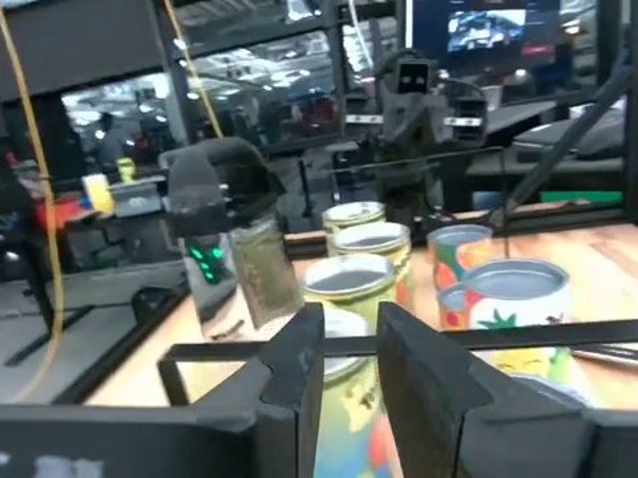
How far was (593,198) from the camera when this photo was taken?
85.3 centimetres

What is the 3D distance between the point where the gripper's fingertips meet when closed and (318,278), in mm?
197

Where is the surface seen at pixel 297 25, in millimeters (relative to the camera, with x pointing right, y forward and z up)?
(-176, 3399, 1685)

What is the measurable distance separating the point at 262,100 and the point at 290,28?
1.943 feet

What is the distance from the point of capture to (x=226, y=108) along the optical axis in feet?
11.713

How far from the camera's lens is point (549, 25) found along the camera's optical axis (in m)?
1.250

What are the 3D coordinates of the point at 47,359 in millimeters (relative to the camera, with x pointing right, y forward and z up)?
(-1589, 2445, -703)

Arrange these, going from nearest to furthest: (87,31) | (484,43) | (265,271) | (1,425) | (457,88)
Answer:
1. (1,425)
2. (265,271)
3. (457,88)
4. (484,43)
5. (87,31)

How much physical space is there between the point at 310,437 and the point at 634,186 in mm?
788

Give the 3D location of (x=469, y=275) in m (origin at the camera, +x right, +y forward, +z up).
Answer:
(0.105, 0.303, -0.026)

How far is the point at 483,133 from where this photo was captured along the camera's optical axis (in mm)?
564

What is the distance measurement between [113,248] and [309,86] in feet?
7.560

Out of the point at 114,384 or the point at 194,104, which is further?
the point at 194,104

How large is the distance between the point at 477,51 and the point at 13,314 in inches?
145.54

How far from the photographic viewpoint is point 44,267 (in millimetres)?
2572

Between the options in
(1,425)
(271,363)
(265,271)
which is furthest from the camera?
(265,271)

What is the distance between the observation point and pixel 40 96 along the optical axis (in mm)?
3483

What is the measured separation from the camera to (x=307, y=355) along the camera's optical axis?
0.245 feet

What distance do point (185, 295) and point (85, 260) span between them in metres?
3.800

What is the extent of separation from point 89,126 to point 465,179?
11.592 feet

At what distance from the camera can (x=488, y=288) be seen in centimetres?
28.8

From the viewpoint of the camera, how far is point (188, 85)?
11.327 feet

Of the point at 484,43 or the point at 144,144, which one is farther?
the point at 144,144

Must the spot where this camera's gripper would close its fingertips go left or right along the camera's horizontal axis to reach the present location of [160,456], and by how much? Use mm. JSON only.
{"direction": "left", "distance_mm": 21}

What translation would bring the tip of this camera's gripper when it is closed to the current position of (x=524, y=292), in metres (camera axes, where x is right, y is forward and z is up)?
(0.122, 0.164, -0.014)

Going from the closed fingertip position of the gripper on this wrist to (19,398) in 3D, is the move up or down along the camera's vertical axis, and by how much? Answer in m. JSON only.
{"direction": "down", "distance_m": 0.784}
